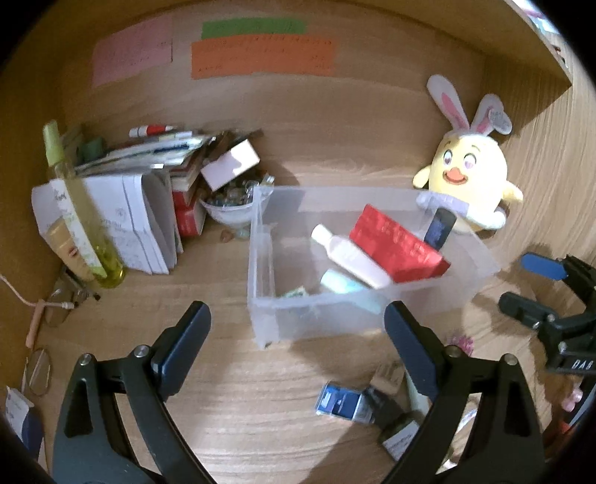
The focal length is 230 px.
Q1. what is distance of the desk at (231, 401) to the camera
Answer in inches. Return JSON.
A1. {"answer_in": 5.9}

Q2. Guess how far the spot at pixel (395, 298) is from the lens. Answer in inches. Return JSON.
A2. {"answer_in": 6.6}

Q3. Along the viewing direction, how far away is the spot at pixel (464, 321), in inches? Return JSON.
A3. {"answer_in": 8.3}

